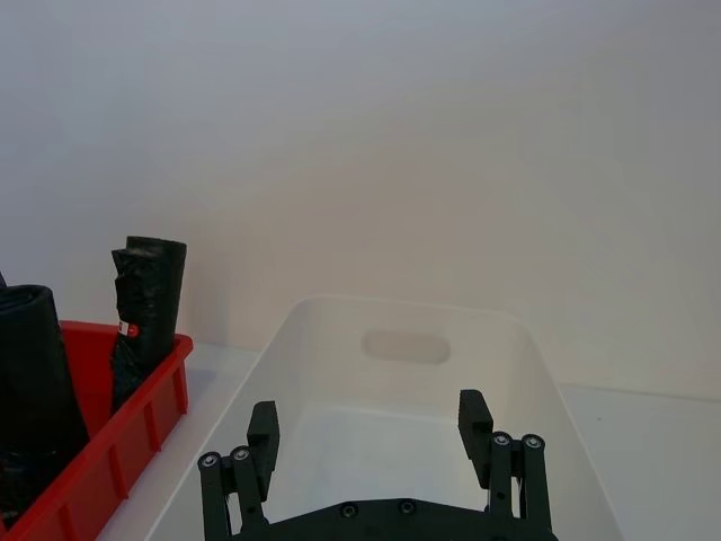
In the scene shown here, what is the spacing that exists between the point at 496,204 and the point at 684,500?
10.90 inches

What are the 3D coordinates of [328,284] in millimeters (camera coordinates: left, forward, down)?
(32, 468, 14)

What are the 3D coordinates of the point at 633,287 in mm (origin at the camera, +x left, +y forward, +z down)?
(-260, 416, 16)

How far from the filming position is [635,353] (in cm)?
44.4

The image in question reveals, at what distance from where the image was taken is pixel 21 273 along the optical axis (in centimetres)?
52.1

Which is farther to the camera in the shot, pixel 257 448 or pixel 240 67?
pixel 240 67

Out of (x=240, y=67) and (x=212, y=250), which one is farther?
(x=212, y=250)

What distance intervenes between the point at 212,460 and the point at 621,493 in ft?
1.14

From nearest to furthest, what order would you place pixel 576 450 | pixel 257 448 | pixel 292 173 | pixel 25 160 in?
pixel 257 448
pixel 576 450
pixel 292 173
pixel 25 160

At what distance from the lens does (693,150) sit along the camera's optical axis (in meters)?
0.36

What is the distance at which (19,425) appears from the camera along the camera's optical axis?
270 millimetres

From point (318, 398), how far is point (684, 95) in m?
0.40

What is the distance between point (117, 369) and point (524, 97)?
40.3 centimetres

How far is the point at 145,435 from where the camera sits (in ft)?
1.14

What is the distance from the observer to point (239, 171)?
1.412 ft

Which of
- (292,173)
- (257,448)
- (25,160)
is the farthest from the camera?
(25,160)

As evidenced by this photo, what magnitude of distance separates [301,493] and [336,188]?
26.3cm

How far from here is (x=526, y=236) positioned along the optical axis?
1.355 feet

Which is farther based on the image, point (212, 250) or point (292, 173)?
point (212, 250)

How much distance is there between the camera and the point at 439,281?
0.45 meters

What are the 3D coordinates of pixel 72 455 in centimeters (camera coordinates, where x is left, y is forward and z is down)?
(19.3, 29.6, 12.5)

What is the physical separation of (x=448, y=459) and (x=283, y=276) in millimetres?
241

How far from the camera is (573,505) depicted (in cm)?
23.7
